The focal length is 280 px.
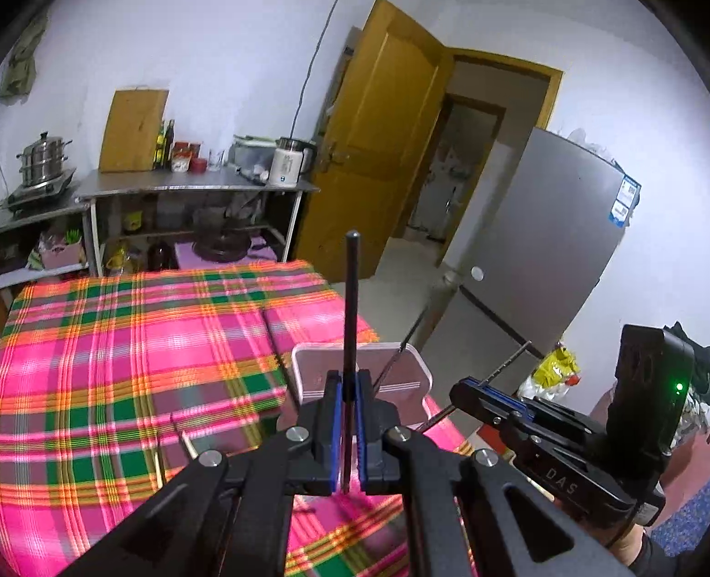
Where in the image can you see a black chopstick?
(352, 301)

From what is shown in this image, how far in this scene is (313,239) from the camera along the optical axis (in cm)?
169.7

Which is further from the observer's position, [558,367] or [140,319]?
[558,367]

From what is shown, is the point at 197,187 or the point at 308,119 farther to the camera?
the point at 308,119

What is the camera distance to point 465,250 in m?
2.86

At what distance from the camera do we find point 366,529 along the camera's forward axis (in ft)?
0.78

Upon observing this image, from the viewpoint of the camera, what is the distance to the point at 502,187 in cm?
240.3

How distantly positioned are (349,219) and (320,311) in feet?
4.38

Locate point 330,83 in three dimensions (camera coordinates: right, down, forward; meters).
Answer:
(-0.141, -1.325, 1.465)

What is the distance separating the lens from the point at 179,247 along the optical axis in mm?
1277

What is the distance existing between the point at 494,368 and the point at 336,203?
1250mm

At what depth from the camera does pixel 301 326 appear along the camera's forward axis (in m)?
0.51

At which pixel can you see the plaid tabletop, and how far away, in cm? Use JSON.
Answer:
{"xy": [122, 357], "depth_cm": 30.1}

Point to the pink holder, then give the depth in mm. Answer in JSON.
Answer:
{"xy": [414, 357], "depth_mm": 322}

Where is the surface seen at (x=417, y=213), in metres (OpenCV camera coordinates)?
(0.831, -1.009, 3.603)

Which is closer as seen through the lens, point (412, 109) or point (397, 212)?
point (412, 109)

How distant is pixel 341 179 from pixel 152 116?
3.733 ft

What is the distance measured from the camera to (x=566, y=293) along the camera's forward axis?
816mm

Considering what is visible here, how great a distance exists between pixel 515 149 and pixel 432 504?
9.871 feet

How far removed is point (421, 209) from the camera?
11.898 feet
